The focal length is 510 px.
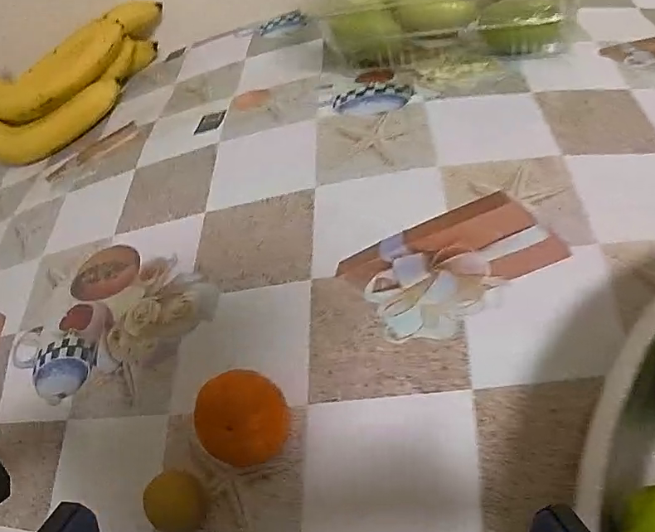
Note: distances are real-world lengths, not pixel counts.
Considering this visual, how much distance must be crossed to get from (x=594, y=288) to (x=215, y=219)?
0.201m

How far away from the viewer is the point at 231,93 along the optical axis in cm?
37.1

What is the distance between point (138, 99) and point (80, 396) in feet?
0.963

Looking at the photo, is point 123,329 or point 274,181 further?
point 274,181

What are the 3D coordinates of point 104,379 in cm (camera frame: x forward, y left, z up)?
(24.0, 11.5, -5.5)

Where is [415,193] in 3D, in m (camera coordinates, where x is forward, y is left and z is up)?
(0.253, -0.044, 0.037)

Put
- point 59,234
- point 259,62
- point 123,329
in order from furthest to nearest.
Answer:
point 259,62, point 59,234, point 123,329

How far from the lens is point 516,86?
0.288 m

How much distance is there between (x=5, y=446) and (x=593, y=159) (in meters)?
0.358

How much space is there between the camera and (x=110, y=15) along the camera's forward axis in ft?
1.348

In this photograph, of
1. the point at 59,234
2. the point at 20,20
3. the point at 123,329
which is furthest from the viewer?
the point at 20,20

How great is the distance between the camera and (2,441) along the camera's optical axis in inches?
9.34

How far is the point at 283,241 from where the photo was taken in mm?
258

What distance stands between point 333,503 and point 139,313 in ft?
0.485

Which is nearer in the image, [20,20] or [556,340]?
[556,340]

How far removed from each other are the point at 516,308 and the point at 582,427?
2.24 inches

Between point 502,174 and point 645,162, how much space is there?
82mm

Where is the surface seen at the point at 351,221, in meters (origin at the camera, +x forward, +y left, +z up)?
(0.253, -0.012, 0.022)

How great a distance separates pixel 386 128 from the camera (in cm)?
28.9

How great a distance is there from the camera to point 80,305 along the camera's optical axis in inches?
10.96

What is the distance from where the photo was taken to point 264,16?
1.472 feet

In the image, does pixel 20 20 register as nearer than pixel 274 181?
No

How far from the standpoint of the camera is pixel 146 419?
8.60 inches
